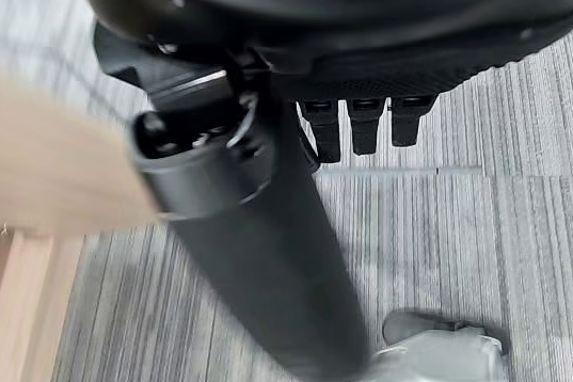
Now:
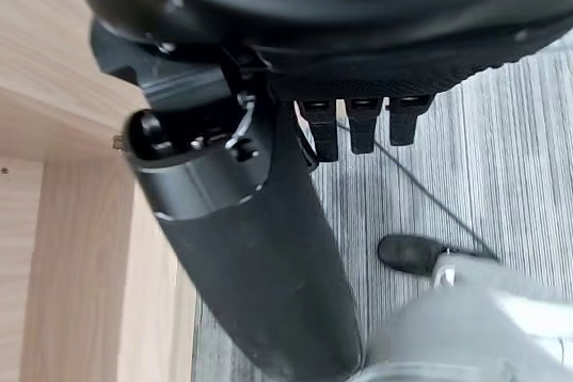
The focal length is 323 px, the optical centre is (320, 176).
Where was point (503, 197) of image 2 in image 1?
hidden
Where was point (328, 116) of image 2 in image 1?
on the gripper
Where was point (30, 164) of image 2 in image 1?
out of view
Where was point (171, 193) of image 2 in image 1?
on the gripper
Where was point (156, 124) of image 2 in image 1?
on the gripper
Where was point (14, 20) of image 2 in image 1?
out of view
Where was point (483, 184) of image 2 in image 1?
hidden
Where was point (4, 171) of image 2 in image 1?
out of view
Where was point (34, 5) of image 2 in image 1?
out of view
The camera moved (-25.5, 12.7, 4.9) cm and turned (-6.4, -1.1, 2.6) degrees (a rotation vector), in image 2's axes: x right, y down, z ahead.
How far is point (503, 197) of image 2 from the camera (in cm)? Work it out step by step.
Same point in image 1: hidden, so can't triangulate
Depth by eye: about 56.5 cm
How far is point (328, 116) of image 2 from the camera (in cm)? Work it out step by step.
Same point in image 1: it moves with the camera, so can't triangulate
Depth by eye: about 11.1 cm
